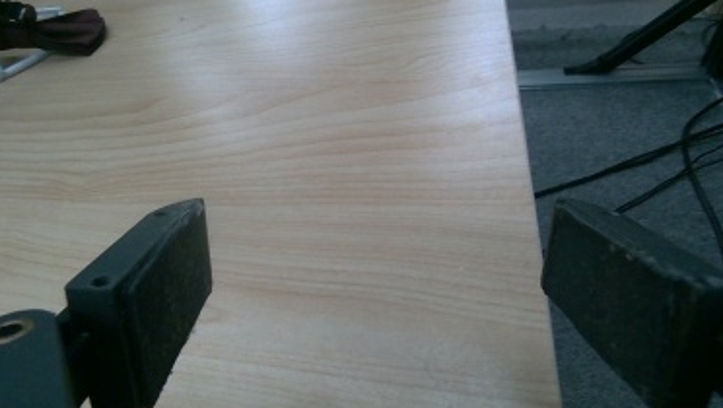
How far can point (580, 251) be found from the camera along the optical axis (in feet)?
0.28

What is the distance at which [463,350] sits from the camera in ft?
0.40

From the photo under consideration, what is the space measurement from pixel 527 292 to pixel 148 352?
107 mm

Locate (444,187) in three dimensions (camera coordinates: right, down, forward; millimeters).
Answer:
(32, -6, 166)

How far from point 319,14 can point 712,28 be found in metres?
1.51

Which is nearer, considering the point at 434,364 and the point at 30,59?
the point at 434,364

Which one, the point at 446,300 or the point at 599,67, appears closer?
the point at 446,300

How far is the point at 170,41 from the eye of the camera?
298mm

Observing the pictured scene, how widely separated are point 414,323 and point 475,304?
0.02 metres

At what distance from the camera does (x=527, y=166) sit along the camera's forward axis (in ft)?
0.54

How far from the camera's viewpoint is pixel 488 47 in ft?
0.74

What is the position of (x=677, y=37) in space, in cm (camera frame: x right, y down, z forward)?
(94.4, -49.8, 129.4)

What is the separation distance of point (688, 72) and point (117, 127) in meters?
1.44

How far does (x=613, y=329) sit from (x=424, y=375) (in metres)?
0.06

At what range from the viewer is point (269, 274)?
15.1cm

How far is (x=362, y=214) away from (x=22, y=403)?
0.12 metres

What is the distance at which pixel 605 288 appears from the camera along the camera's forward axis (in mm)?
79

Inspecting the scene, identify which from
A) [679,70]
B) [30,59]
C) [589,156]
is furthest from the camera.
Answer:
[679,70]

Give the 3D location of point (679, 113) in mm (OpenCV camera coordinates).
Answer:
(813, -232, 1109)

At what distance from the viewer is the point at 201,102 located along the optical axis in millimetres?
237

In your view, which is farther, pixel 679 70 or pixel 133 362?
pixel 679 70

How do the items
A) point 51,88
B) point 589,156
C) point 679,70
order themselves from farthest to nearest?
point 679,70, point 589,156, point 51,88

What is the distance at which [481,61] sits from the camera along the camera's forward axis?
219 mm
